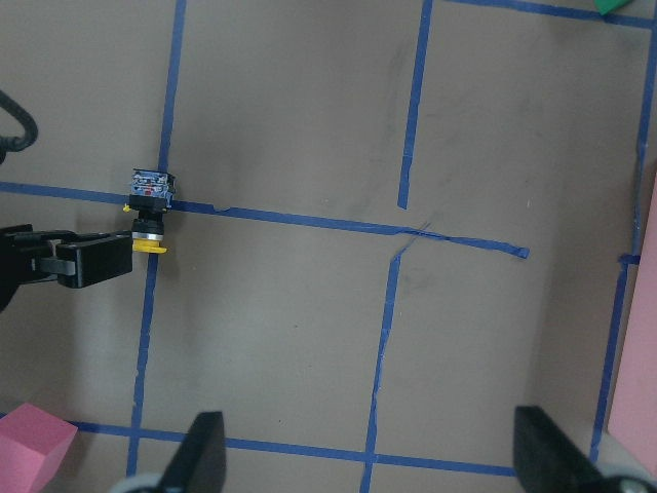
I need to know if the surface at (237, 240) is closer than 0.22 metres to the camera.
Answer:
No
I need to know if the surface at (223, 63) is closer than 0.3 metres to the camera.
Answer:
No
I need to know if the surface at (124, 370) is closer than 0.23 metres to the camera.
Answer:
No
